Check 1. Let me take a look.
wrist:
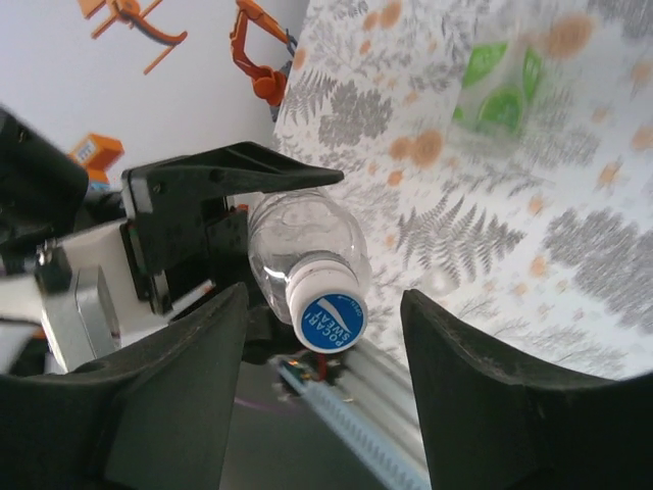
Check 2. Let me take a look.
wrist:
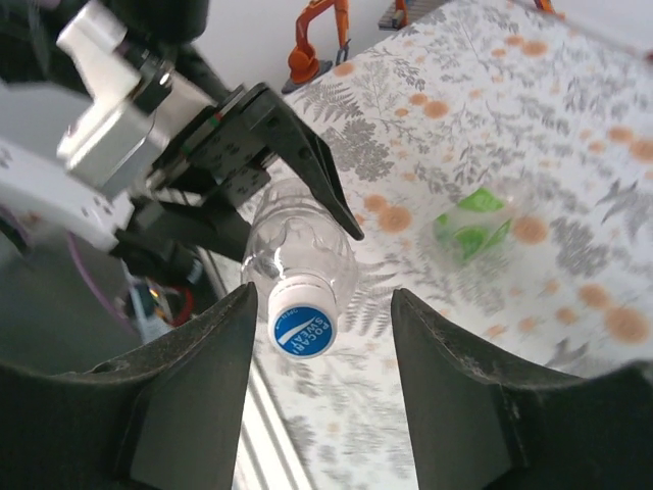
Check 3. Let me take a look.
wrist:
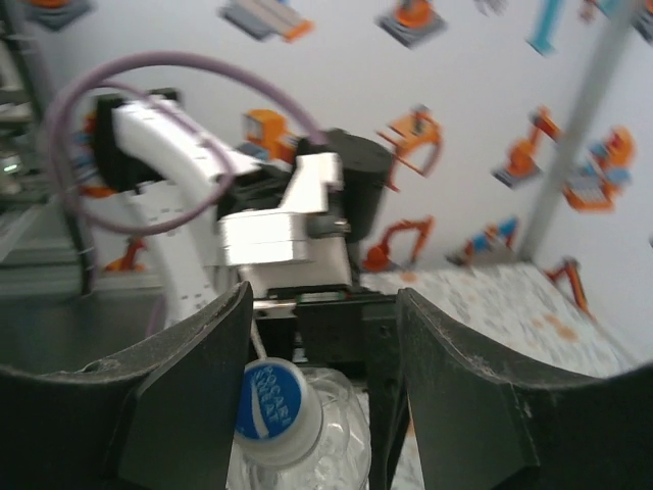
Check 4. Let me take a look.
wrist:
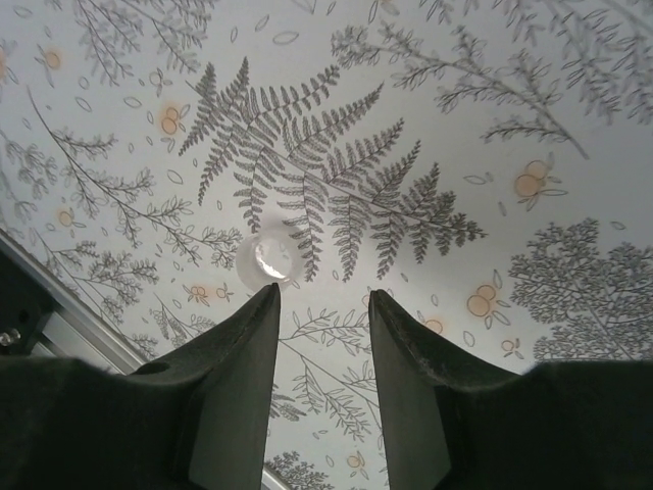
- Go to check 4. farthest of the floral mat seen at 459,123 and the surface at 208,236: the surface at 208,236
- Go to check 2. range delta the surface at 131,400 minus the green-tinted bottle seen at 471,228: -40.9 centimetres
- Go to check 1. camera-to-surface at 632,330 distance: 31.3 centimetres
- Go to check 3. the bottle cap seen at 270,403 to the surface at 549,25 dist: 87.5 centimetres
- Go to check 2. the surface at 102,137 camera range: 16.6 centimetres
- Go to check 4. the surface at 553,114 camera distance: 16.8 centimetres
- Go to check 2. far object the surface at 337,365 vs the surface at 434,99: the surface at 434,99
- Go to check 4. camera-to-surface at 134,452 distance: 4.6 centimetres
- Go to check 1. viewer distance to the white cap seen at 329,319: 15.2 centimetres
